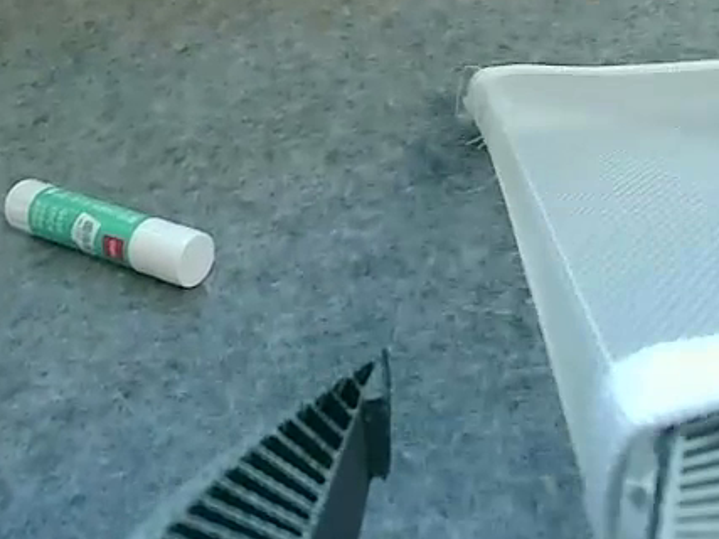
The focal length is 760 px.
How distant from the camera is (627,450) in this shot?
11.3 cm

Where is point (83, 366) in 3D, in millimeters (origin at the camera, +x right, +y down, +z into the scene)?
(-94, 33, 267)

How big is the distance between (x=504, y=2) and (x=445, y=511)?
0.855 feet

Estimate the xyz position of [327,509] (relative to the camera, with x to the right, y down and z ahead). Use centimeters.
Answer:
(-0.4, 3.1, 9.9)

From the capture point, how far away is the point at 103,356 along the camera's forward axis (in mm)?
269

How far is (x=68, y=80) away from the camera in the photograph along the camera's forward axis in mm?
378

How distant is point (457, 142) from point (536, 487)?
0.496 ft

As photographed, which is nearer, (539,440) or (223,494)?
(223,494)

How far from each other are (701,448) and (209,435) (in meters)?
0.171

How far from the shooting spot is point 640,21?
1.151ft

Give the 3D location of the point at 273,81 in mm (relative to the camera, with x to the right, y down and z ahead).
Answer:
(-40, -87, 356)

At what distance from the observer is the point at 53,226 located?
301 mm

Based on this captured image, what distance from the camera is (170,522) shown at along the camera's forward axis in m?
0.094

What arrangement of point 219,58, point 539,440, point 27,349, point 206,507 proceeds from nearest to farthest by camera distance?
1. point 206,507
2. point 539,440
3. point 27,349
4. point 219,58

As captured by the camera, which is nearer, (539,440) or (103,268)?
(539,440)

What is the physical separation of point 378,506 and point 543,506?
0.047m

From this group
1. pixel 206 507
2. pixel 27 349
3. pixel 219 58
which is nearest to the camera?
pixel 206 507

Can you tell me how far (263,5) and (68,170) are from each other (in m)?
0.137

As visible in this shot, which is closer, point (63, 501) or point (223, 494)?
point (223, 494)

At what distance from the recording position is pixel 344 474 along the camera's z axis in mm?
108

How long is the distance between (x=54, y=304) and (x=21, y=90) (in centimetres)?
14.3

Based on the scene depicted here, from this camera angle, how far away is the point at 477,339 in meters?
0.251

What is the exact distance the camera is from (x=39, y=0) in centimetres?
43.1
